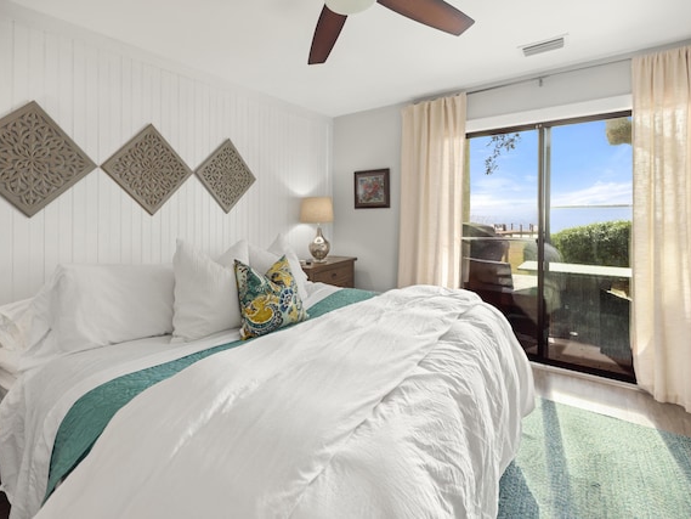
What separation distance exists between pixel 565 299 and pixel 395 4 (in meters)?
2.71

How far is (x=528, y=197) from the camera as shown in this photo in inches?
133

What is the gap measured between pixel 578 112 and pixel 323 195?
95.9 inches

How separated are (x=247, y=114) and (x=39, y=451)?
279 cm

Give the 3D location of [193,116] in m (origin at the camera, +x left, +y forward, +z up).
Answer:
(1.14, 2.85, 1.08)

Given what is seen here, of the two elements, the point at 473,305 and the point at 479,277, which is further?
the point at 479,277

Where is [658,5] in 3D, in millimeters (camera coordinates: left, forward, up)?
(-1751, 2186, 1420)

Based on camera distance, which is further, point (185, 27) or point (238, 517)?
point (185, 27)

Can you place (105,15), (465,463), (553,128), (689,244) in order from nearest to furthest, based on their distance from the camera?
(465,463) → (105,15) → (689,244) → (553,128)

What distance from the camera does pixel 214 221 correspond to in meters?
3.05

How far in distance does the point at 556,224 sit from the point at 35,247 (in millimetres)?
3698

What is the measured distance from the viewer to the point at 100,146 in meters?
2.32

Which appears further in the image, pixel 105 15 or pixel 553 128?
pixel 553 128

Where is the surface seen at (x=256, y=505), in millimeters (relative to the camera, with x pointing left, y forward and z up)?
(169, 727, -468)

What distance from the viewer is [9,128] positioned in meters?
1.94

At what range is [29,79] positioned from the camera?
6.60 ft

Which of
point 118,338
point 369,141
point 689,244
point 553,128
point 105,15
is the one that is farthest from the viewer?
point 369,141

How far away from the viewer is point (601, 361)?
126 inches

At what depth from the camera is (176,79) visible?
2.72 meters

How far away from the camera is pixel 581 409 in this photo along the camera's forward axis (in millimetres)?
2626

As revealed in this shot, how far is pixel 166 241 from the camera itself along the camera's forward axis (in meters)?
2.72

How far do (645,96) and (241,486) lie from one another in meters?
3.39

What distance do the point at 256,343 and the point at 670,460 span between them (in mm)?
2268
